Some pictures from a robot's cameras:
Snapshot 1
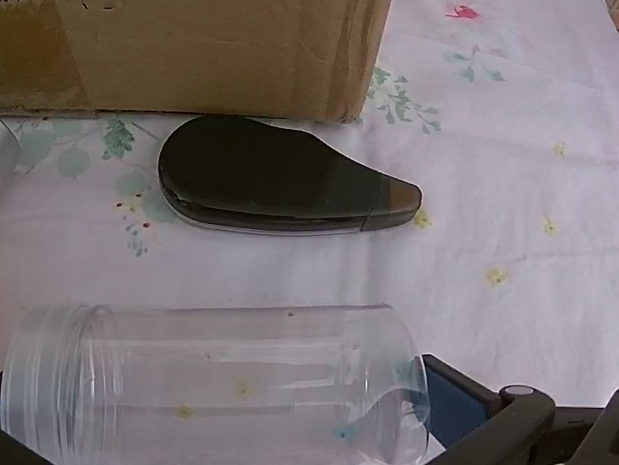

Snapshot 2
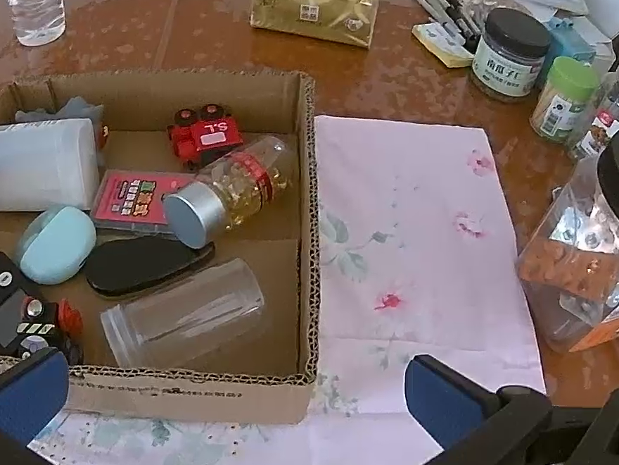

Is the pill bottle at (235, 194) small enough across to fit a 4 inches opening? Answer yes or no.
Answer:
yes
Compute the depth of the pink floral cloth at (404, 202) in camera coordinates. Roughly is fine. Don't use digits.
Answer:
sixteen inches
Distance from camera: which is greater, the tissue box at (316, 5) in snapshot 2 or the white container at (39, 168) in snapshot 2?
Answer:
the tissue box
